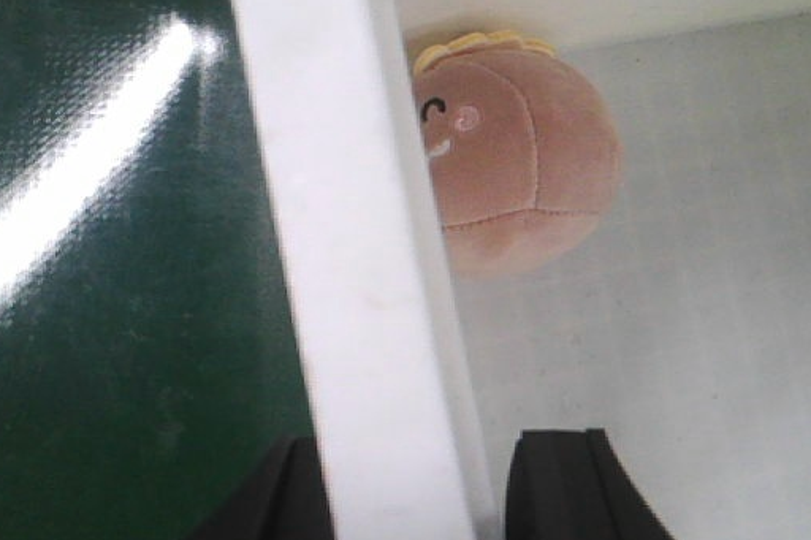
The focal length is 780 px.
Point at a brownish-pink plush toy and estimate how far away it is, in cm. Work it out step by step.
Location: (520, 140)
Endpoints: (498, 33), (546, 261)
Apparent size = √((546 − 498)² + (261 − 33)²) = 233 px
True size ≈ 7.7 cm
Depth = focal length × true size ÷ apparent size = 780 × 7.7 ÷ 233 = 25.8 cm
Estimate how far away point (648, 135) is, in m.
0.321
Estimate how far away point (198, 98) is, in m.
0.348
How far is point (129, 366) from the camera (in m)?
0.330
